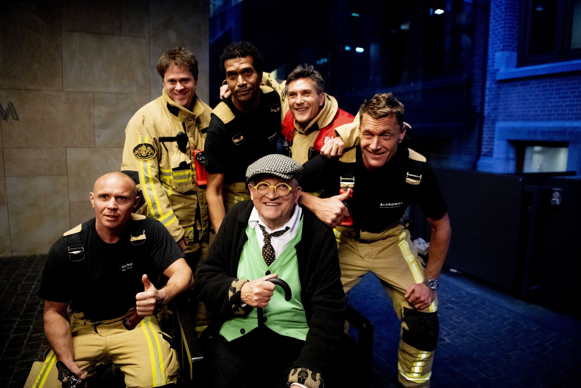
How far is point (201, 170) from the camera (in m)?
3.375
